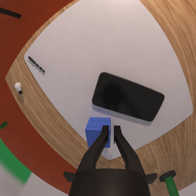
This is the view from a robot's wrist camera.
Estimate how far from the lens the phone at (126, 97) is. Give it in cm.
I'd say 19.0 cm.
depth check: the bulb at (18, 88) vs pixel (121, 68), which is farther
It would be the bulb at (18, 88).
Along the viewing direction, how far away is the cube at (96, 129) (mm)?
Estimated at 180 mm.
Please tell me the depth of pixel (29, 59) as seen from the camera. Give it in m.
Roughly 0.201 m from the viewpoint.
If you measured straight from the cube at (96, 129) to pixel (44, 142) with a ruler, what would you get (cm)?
roughly 197.6 cm
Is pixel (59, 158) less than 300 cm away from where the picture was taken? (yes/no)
yes
